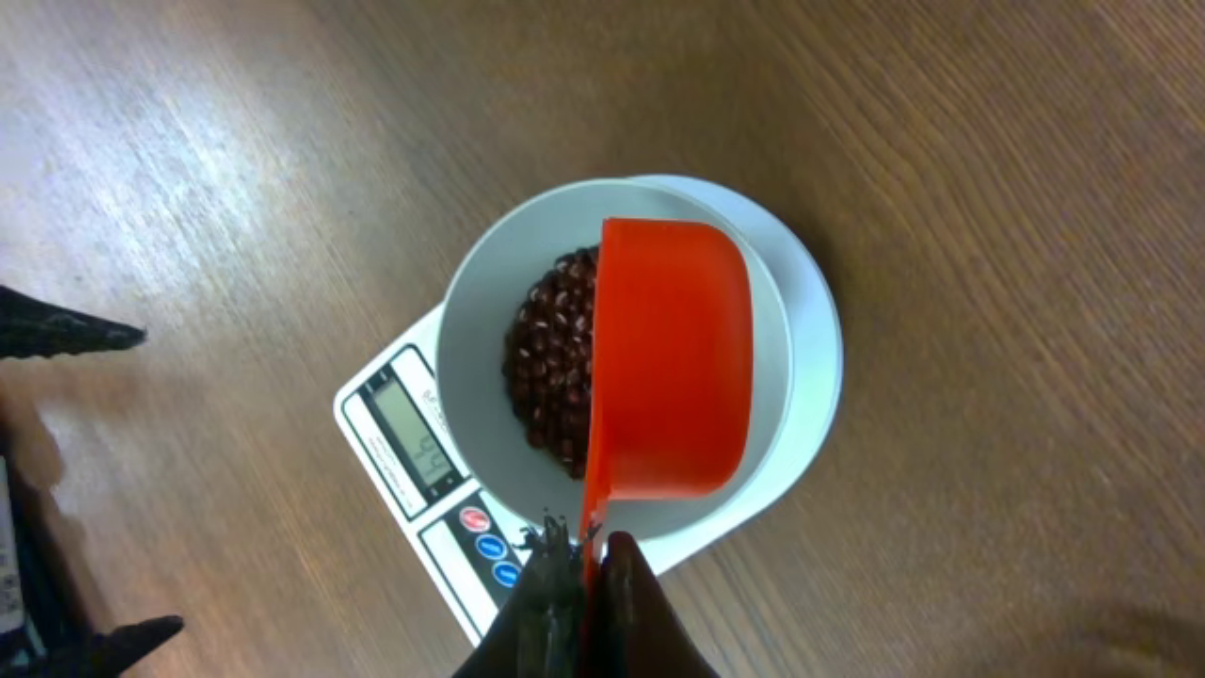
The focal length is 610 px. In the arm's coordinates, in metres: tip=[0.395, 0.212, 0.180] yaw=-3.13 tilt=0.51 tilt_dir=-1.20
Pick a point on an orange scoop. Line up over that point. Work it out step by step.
Orange scoop: pixel (671, 396)
Where the gripper would land: (679, 433)
Error right in the picture ≈ 0.011 m
Error up in the picture ≈ 0.026 m
Picture right, in the arm's axes = (cos(yaw), sin(yaw)) = (cos(-3.13), sin(-3.13)) = (-1.000, -0.012)
Picture up, in the arm's axes = (-sin(yaw), cos(yaw)) = (0.012, -1.000)
Move = error right × picture right + error up × picture up = 0.011 × (-1.000, -0.012) + 0.026 × (0.012, -1.000) = (-0.011, -0.026) m
Target = tip + move = (0.395, 0.212) + (-0.011, -0.026) = (0.384, 0.186) m
Distance to move = √((-0.011)² + (-0.026)²) = 0.028 m
Lined up to begin with (within 0.02 m)? 0.028 ≥ 0.02, so no
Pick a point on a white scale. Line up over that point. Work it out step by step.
White scale: pixel (458, 526)
Where the gripper would land: (679, 433)
Error right in the picture ≈ -0.101 m
Error up in the picture ≈ -0.045 m
Picture right, in the arm's axes = (cos(yaw), sin(yaw)) = (cos(-3.13), sin(-3.13)) = (-1.000, -0.012)
Picture up, in the arm's axes = (-sin(yaw), cos(yaw)) = (0.012, -1.000)
Move = error right × picture right + error up × picture up = -0.101 × (-1.000, -0.012) + (-0.045) × (0.012, -1.000) = (0.100, 0.046) m
Target = tip + move = (0.395, 0.212) + (0.100, 0.046) = (0.495, 0.258) m
Distance to move = √(0.100² + 0.046²) = 0.110 m
Lined up to begin with (within 0.02 m)? 0.110 ≥ 0.02, so no
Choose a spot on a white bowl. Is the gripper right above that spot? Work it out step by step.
White bowl: pixel (550, 226)
Where the gripper would land: (679, 433)
Error right in the picture ≈ -0.042 m
Error up in the picture ≈ 0.081 m
Picture right, in the arm's axes = (cos(yaw), sin(yaw)) = (cos(-3.13), sin(-3.13)) = (-1.000, -0.012)
Picture up, in the arm's axes = (-sin(yaw), cos(yaw)) = (0.012, -1.000)
Move = error right × picture right + error up × picture up = -0.042 × (-1.000, -0.012) + 0.081 × (0.012, -1.000) = (0.043, -0.080) m
Target = tip + move = (0.395, 0.212) + (0.043, -0.080) = (0.438, 0.132) m
Distance to move = √(0.043² + (-0.080)²) = 0.091 m
Lined up (within 0.02 m)? 0.091 ≥ 0.02, so no
